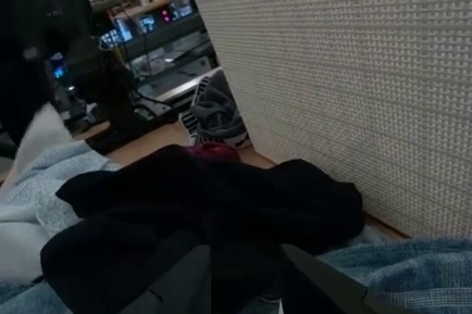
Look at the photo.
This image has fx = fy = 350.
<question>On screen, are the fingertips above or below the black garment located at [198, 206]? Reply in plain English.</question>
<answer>In the picture, the fingertips are below the black garment located at [198, 206].</answer>
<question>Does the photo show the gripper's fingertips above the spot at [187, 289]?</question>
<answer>Yes.</answer>
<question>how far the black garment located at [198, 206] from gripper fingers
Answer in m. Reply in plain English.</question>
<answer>Around 0.110m, I'd say.</answer>
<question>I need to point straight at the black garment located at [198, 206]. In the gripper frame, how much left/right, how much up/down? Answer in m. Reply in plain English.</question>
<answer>Go 0.019m left and 0.026m down.</answer>
